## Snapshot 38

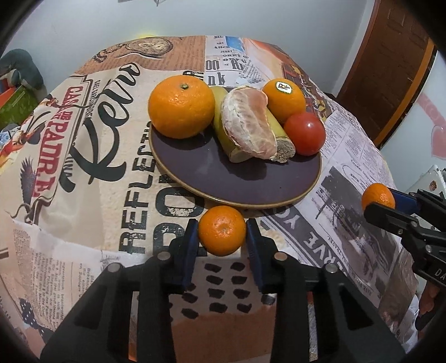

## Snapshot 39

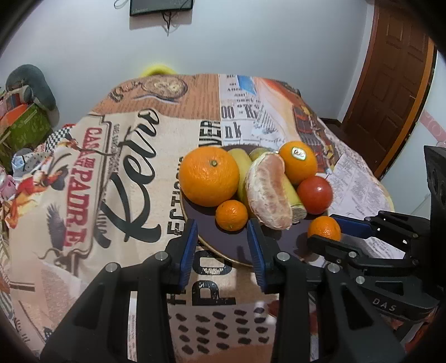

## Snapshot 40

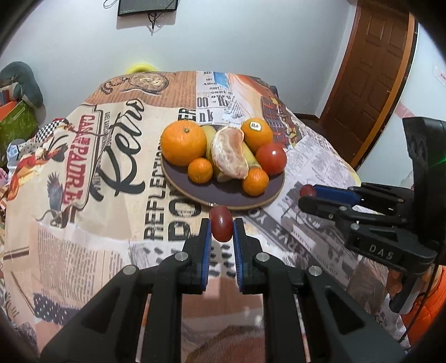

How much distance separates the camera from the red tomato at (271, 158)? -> 245 millimetres
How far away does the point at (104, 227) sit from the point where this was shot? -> 165 millimetres
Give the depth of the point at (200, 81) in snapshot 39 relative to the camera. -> 465 millimetres
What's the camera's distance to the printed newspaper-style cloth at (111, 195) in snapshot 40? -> 200 millimetres
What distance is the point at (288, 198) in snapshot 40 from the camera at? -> 252 millimetres
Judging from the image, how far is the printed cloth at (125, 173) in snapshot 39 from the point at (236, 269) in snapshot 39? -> 192 millimetres
